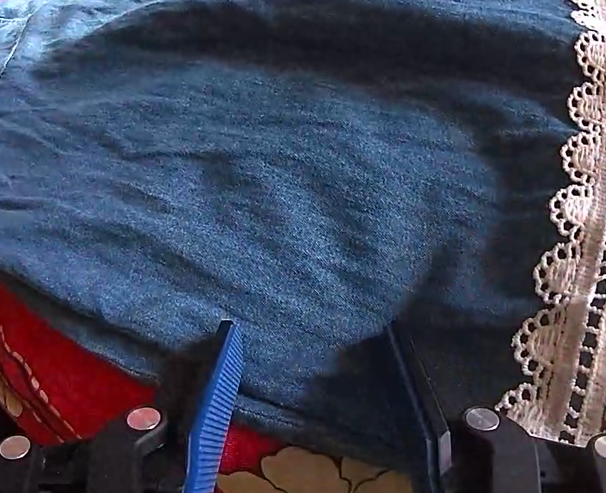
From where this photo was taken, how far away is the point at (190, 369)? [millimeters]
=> 96 mm
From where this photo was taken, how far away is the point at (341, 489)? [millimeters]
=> 108 mm
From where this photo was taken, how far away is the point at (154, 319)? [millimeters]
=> 128 mm
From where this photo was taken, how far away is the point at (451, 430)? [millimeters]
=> 78 mm
